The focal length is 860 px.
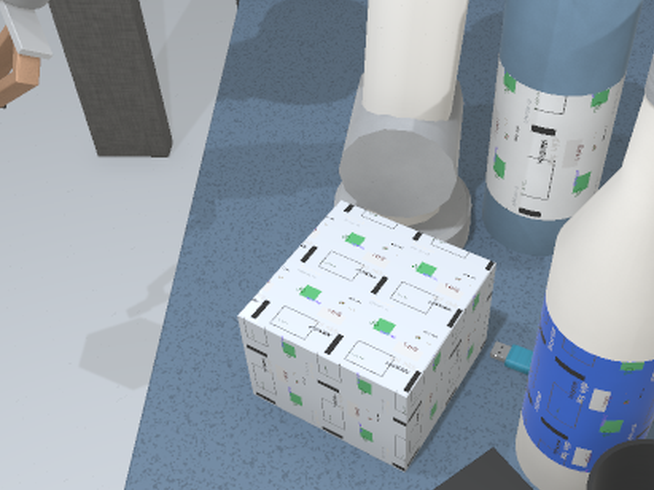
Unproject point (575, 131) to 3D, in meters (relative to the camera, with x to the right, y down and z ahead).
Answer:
(0.171, -0.078, 0.574)

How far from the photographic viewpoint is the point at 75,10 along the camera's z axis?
5.840 ft

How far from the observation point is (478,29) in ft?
2.920

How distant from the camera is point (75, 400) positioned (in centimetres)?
159.7

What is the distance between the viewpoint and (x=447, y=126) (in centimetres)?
59.0

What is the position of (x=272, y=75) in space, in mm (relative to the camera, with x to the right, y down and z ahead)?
(-51, -167, 849)

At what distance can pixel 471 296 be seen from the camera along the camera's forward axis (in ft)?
1.733

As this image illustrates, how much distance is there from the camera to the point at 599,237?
386 millimetres

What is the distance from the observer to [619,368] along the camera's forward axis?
0.417 metres

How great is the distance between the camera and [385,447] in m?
0.535

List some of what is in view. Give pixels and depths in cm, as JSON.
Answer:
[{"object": "bottle", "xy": [564, 50], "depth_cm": 52.9}]
